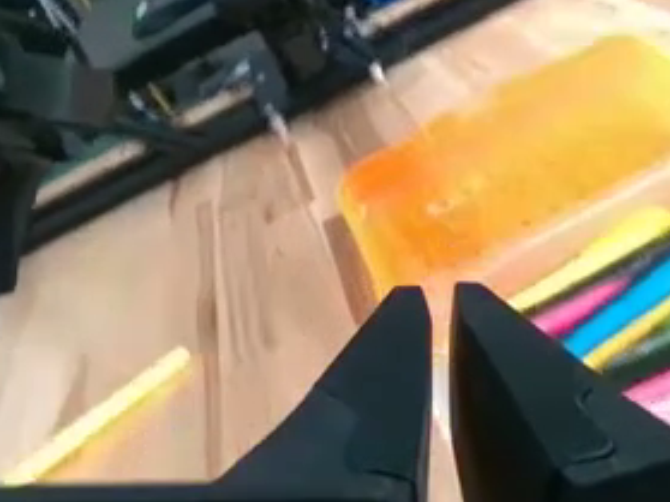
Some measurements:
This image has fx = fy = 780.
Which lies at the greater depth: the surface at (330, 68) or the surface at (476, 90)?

The surface at (330, 68).

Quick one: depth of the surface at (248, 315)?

0.512 m.

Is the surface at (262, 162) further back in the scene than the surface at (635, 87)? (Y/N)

Y.

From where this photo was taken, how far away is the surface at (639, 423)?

0.066 m.

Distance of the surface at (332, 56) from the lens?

0.754 m.

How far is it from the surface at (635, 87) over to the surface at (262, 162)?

0.342 m.

